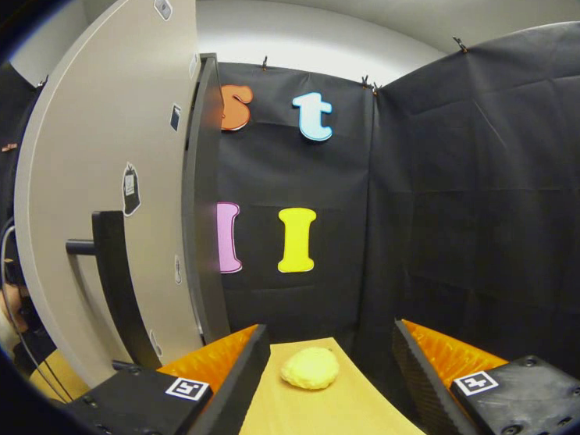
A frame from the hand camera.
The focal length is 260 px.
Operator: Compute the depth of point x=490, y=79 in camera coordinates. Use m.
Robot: Approx. 0.451 meters.
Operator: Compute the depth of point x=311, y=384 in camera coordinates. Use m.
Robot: Approx. 0.511 meters.
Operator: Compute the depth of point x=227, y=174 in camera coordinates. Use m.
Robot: Approx. 0.862 meters.
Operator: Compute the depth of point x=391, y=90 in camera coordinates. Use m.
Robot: Approx. 0.888 meters.
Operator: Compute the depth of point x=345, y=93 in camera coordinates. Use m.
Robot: Approx. 0.993 meters.
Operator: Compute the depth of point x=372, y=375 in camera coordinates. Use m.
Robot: Approx. 0.903 meters.
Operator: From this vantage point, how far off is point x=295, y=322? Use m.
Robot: Approx. 0.960 meters.
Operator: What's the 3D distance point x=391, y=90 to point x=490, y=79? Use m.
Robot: Approx. 0.486 meters.
